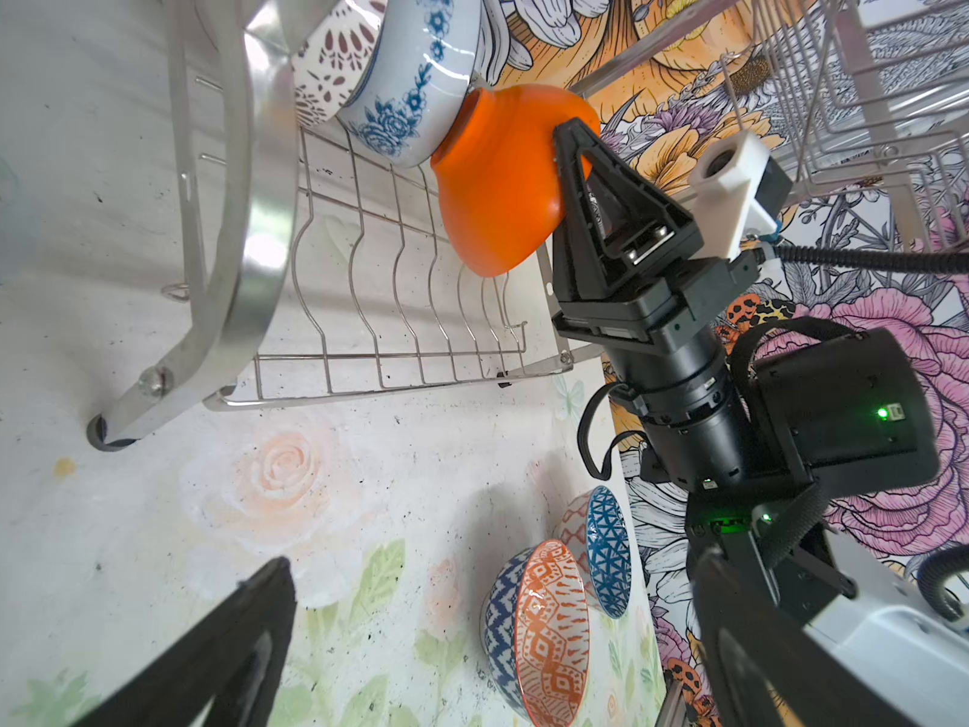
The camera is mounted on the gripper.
- Distance from the end of the fingers to the blue floral bowl at [400, 114], please.
- The blue floral bowl at [400, 114] lies roughly 20.4 cm from the fingertips.
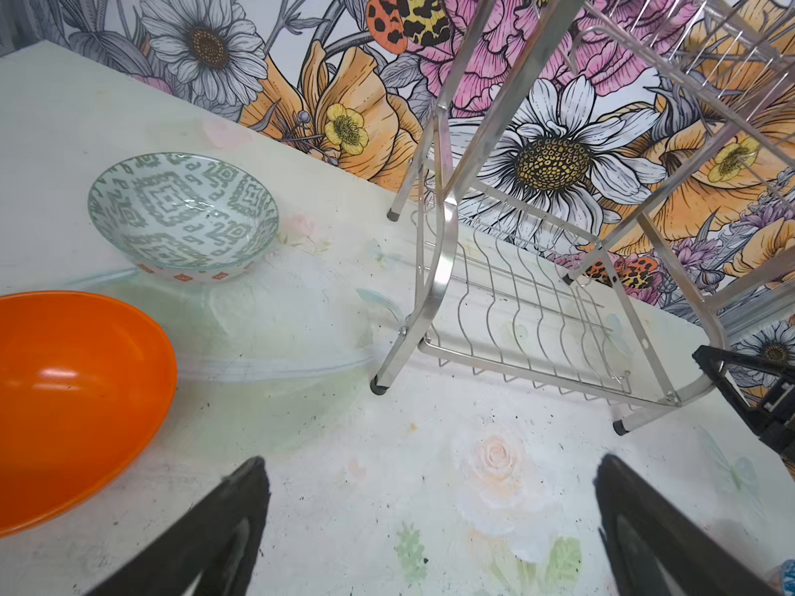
- Distance from the end of the fingers to the blue floral bowl at [179, 209], please.
- The blue floral bowl at [179, 209] lies roughly 32.0 cm from the fingertips.
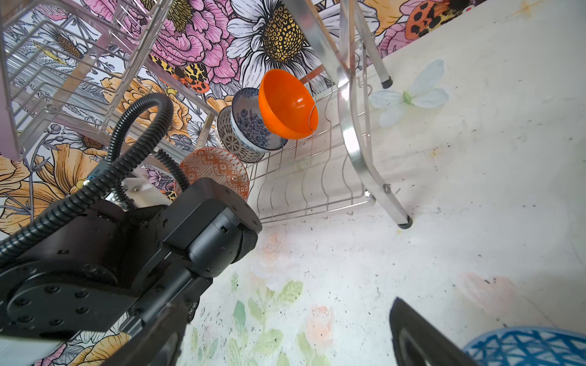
- Distance from the end of the fingers to the orange-white bowl at [285, 101], please.
- The orange-white bowl at [285, 101] lies roughly 31.8 cm from the fingertips.
